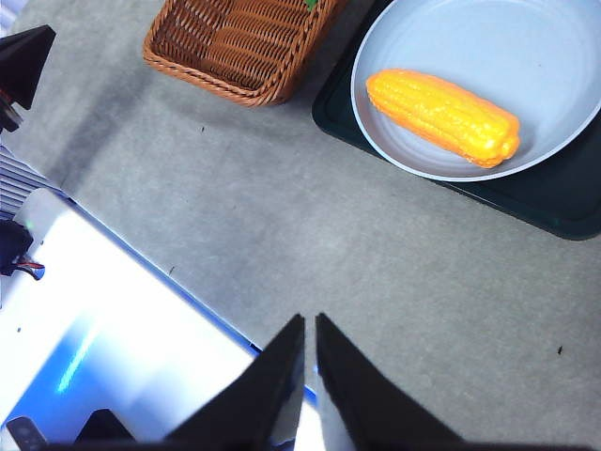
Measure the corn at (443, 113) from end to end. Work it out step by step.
Actual size ≈ 13.2 cm
Endpoints: (371, 77), (515, 149)
Size in pixels = √((515 − 371)² + (149 − 77)²) = 161 px
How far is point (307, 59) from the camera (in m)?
0.397
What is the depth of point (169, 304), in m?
0.414
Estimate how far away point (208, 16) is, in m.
0.481
